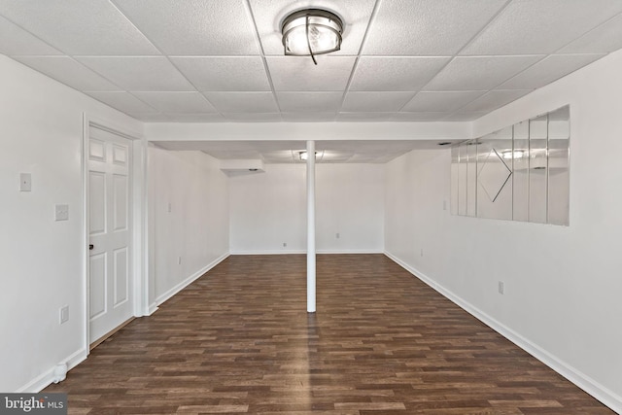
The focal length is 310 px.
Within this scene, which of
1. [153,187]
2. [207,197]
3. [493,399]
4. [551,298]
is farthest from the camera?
[207,197]

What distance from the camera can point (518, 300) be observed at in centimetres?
301

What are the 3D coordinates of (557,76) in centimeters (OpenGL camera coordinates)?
(196, 105, -246)

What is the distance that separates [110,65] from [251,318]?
2.88m

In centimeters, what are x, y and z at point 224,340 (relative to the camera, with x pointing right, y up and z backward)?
(-87, -135, -312)

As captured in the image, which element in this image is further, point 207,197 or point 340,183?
point 340,183

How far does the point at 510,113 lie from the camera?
3143 mm

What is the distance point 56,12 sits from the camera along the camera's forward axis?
1.61m

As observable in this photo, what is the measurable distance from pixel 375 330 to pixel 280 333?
102 cm

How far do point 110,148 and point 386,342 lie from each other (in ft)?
11.5

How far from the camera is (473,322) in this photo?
3564mm

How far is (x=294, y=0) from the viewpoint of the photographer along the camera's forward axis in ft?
5.05

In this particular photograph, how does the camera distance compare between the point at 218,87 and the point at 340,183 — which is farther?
the point at 340,183

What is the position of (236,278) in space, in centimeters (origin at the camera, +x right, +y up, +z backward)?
(-136, -130, -564)

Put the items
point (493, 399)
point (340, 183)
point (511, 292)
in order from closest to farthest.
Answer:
point (493, 399) < point (511, 292) < point (340, 183)

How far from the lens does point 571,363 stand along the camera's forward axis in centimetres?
241

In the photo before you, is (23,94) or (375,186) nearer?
(23,94)

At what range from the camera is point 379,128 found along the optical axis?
3.89 metres

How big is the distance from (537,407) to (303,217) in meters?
6.46

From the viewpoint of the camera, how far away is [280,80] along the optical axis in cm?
254

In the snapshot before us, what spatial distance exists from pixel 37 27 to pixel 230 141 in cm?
227

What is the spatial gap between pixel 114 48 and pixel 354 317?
3.43 metres

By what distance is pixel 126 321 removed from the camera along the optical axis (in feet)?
11.8
